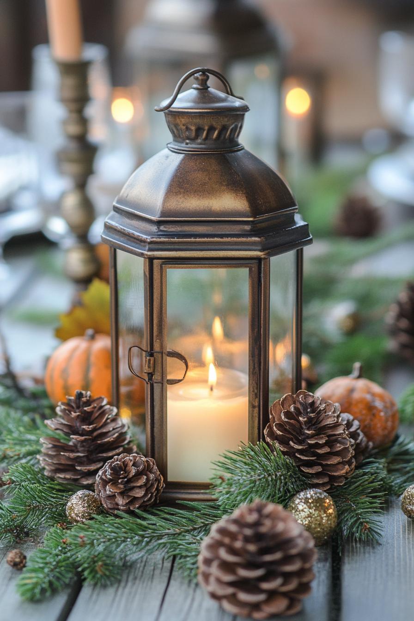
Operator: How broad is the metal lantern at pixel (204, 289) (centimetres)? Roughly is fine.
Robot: 12cm
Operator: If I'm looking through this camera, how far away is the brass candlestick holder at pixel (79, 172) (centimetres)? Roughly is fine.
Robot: 108cm
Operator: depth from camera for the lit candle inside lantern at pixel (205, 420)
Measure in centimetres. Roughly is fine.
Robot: 82cm
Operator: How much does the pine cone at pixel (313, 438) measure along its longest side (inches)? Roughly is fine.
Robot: 3in
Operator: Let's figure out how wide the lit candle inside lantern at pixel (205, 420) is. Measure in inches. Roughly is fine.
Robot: 2in
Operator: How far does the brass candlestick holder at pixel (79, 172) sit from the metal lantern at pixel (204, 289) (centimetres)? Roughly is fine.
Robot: 30cm
